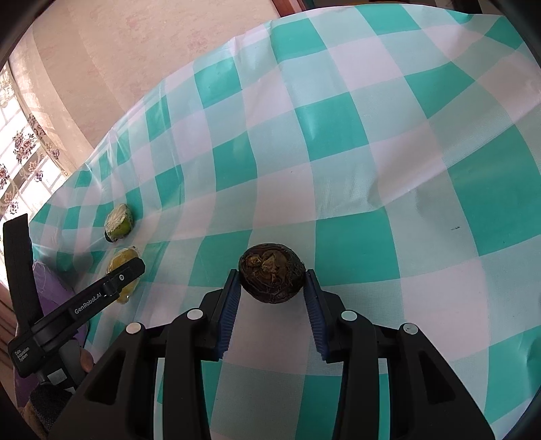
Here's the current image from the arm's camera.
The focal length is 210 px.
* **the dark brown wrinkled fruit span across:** 3.6 cm
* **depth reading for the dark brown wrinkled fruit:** 10.5 cm
